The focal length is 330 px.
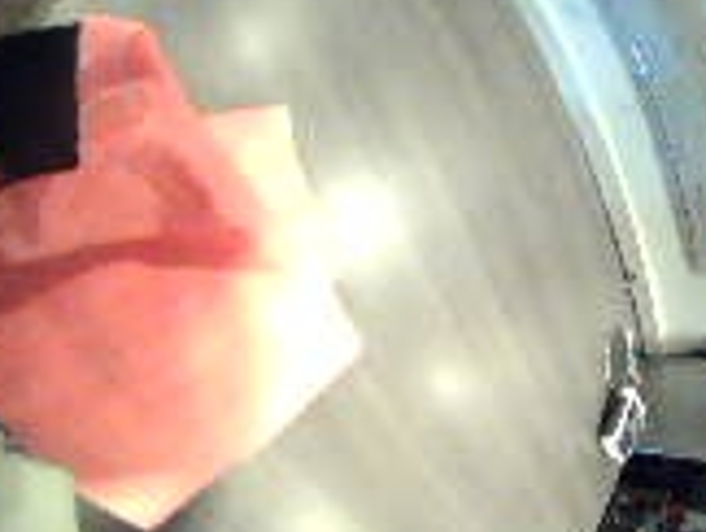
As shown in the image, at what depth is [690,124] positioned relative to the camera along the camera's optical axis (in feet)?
2.95

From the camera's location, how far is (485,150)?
1.456 feet

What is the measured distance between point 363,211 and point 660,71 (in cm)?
166.6

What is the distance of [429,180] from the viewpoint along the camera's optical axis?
378 millimetres

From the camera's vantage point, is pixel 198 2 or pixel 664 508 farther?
pixel 664 508

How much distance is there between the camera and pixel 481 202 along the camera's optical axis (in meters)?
0.42

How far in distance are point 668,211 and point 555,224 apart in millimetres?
1445

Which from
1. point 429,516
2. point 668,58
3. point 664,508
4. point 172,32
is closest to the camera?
point 172,32

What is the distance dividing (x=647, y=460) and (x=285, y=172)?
223.4 centimetres

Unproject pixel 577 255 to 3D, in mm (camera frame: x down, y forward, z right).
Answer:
(-19, 553, 444)

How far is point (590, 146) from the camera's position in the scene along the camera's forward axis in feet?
4.45

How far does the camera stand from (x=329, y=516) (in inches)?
10.68

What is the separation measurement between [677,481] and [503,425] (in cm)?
199.8

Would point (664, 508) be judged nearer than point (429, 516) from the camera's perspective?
No

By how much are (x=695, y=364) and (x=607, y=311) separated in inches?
72.17

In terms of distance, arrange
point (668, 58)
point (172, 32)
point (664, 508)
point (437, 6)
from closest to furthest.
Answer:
point (172, 32)
point (437, 6)
point (668, 58)
point (664, 508)

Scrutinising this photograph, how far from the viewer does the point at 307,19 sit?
32.0 centimetres

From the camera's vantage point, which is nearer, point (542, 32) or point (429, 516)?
point (429, 516)

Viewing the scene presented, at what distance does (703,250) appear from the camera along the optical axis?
110.5 centimetres

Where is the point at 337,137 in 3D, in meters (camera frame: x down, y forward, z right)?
(-0.131, 0.325, -0.019)

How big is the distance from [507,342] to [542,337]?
96 mm

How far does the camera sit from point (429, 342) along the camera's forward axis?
1.148ft

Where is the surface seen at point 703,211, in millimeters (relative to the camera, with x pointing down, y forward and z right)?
(-264, 1027, 1737)
